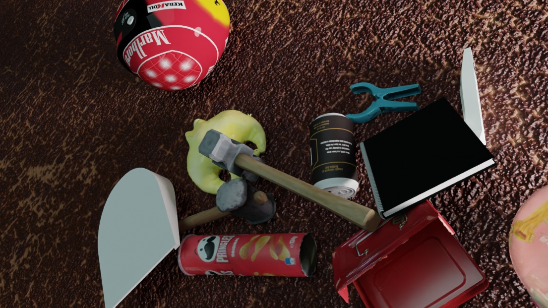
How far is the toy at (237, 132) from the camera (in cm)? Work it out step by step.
Edge pixels: (189, 175), (254, 118)
Physical size across the line of sight ≈ 16.4 cm
Size in pixels = √((254 − 189)² + (175 − 118)²) = 86 px
Focal length ≈ 460 px
Depth = focal length × physical size ÷ size in pixels = 460 × 16.4 ÷ 86 = 87.7 cm
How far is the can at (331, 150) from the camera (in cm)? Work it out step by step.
Edge pixels: (331, 113), (336, 195)
Physical size across the line of sight ≈ 13.2 cm
Size in pixels = √((336 − 331)² + (195 − 113)²) = 82 px
Depth = focal length × physical size ÷ size in pixels = 460 × 13.2 ÷ 82 = 74.0 cm
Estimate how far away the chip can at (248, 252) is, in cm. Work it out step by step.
Edge pixels: (177, 254), (317, 254)
Physical size across the line of sight ≈ 22.9 cm
Size in pixels = 317 − 177 = 140 px
Depth = focal length × physical size ÷ size in pixels = 460 × 22.9 ÷ 140 = 75.2 cm
